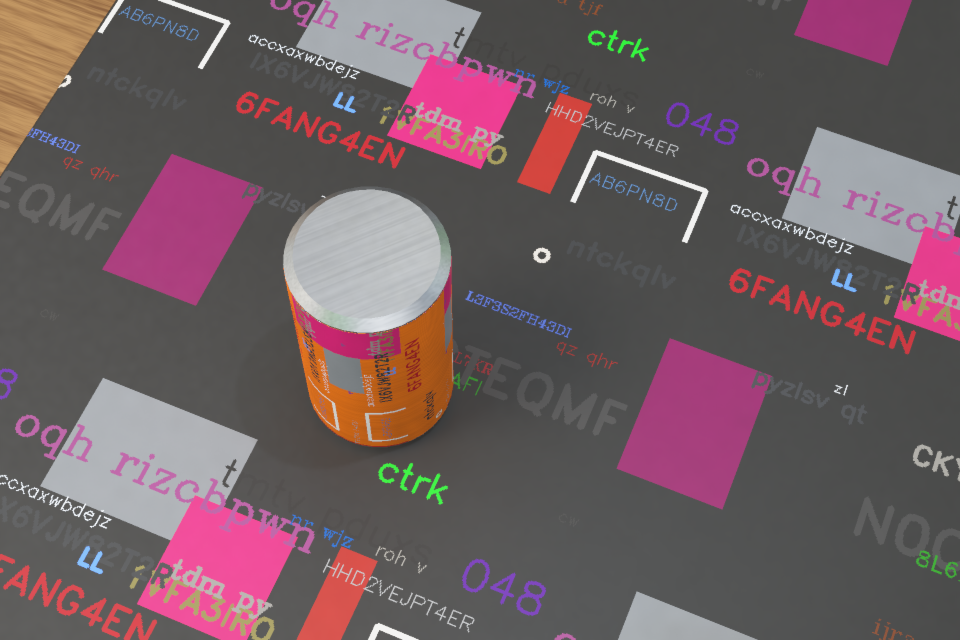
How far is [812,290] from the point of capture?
76.6cm

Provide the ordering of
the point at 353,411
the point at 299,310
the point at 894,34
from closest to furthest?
the point at 299,310 → the point at 353,411 → the point at 894,34

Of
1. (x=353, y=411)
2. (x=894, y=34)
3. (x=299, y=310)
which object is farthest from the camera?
(x=894, y=34)

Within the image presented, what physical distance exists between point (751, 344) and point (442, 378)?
15.3cm

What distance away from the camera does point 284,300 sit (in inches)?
29.97

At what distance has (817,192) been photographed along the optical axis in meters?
0.791

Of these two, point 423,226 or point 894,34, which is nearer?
point 423,226

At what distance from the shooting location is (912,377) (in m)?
0.745

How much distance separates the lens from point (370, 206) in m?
0.643

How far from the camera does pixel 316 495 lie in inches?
28.21

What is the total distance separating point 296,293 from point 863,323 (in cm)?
28.3

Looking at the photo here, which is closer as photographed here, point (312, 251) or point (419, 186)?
point (312, 251)

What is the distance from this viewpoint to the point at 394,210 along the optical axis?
0.642 metres

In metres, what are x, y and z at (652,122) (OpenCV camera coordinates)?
(0.086, -0.099, 0.809)

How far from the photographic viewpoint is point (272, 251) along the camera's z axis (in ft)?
2.537

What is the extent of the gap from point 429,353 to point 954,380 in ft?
0.831

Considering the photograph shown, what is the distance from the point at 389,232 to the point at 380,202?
0.014 metres

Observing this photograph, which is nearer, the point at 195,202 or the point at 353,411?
the point at 353,411

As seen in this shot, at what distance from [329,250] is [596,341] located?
16.8 centimetres

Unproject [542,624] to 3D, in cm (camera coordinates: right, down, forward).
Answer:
(2.7, 13.0, 69.0)

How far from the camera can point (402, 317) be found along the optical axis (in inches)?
24.51

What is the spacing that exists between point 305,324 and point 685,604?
20.6 centimetres

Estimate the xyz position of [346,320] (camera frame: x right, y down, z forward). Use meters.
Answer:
(-0.051, 0.000, 0.621)
